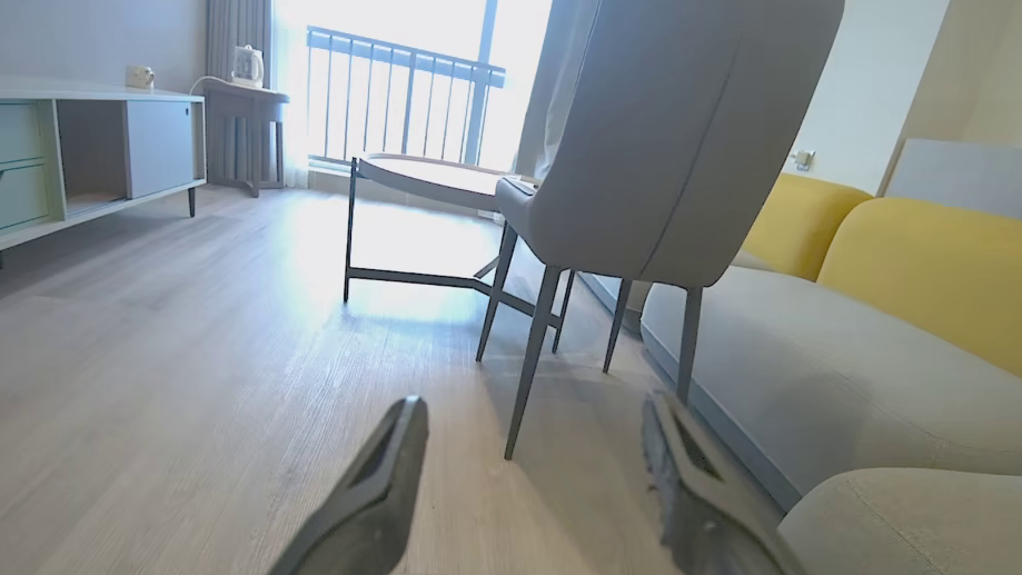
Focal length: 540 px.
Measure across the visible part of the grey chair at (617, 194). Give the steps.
Real size ≈ 40.6 cm
Edge pixels: (550, 165), (739, 247)
Size in pixels = √((739 - 550)² + (247 - 165)²) = 206 px
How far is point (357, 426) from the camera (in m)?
1.168
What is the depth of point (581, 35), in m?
3.079
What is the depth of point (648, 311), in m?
1.835
